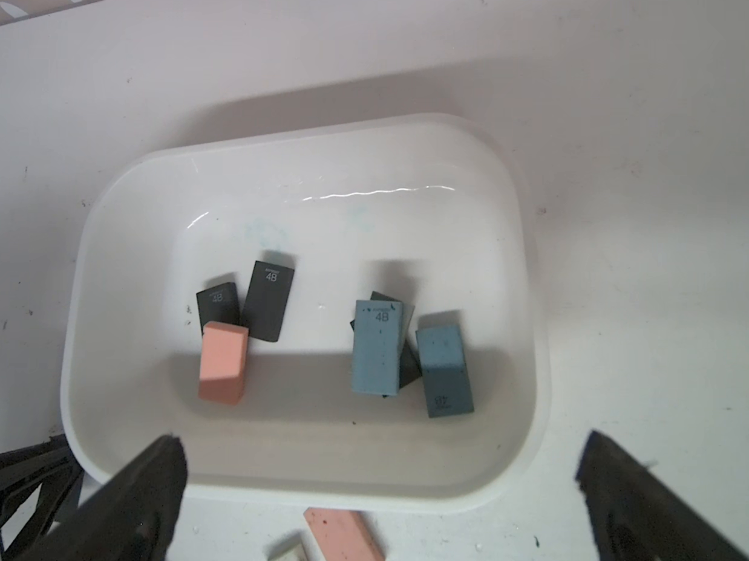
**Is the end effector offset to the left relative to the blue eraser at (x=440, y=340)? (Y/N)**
Y

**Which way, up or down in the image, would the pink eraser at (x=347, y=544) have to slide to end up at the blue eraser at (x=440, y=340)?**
up

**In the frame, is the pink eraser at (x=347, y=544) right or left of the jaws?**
left

